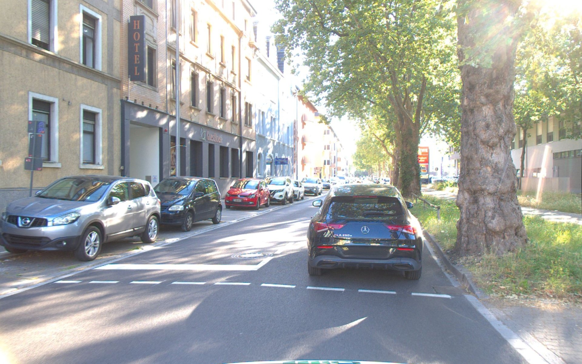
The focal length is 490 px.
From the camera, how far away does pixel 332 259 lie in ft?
22.1

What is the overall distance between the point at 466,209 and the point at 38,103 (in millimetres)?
12858

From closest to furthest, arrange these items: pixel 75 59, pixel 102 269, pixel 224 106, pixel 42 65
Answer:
1. pixel 102 269
2. pixel 42 65
3. pixel 75 59
4. pixel 224 106

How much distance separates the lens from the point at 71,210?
9.32 m

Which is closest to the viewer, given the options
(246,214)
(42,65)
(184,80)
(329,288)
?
(329,288)

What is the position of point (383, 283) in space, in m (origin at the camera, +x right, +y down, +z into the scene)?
(1.27, 1.44, 7.08)

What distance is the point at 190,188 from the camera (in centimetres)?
1725

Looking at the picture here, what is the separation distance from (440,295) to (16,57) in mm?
13220

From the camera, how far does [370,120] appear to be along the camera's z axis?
6618 centimetres

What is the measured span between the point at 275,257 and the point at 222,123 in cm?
2342

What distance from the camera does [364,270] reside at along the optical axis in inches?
274

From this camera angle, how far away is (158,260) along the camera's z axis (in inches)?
379

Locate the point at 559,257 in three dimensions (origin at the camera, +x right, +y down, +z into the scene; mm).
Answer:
(4107, 1154, 7612)

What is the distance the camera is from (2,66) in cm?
1338

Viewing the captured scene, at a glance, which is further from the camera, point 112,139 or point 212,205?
point 112,139

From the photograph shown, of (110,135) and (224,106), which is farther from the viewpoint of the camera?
(224,106)

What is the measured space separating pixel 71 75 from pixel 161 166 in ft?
23.4

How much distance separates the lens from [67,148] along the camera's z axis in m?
16.1

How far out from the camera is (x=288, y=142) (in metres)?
56.7

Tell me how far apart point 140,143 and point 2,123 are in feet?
31.8

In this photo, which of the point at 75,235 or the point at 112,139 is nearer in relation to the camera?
the point at 75,235

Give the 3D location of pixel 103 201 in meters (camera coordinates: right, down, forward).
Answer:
(-3.96, 0.45, 10.09)

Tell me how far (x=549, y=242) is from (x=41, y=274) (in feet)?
30.8
